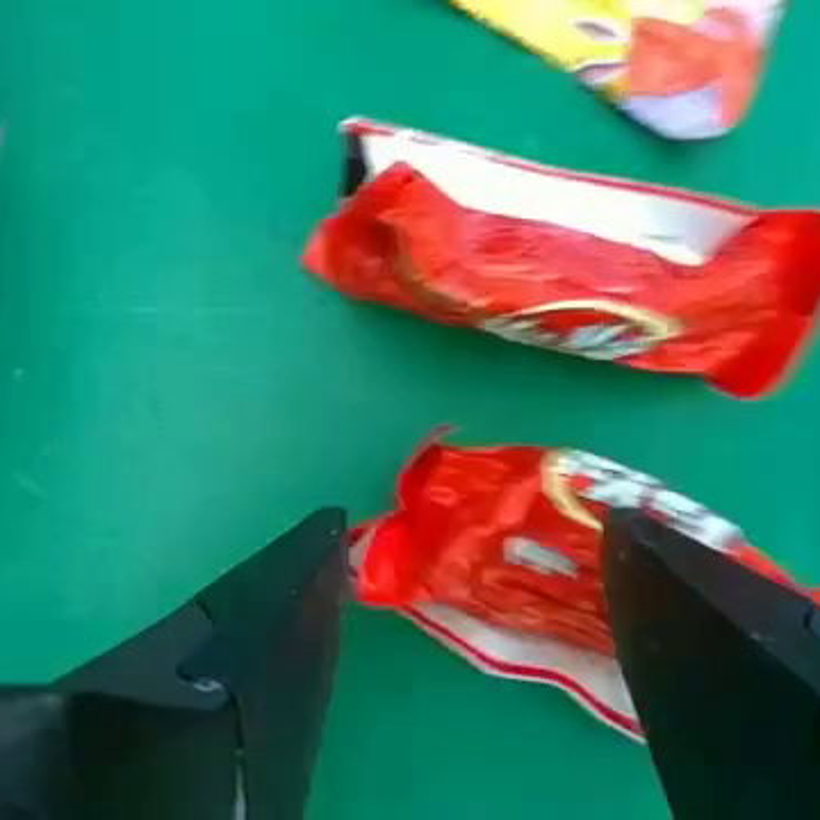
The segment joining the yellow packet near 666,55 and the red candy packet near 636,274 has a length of 2.1in.
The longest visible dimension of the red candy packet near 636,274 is 3.1in.
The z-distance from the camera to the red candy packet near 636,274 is 4.7in.
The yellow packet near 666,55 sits 5.6in from the camera.
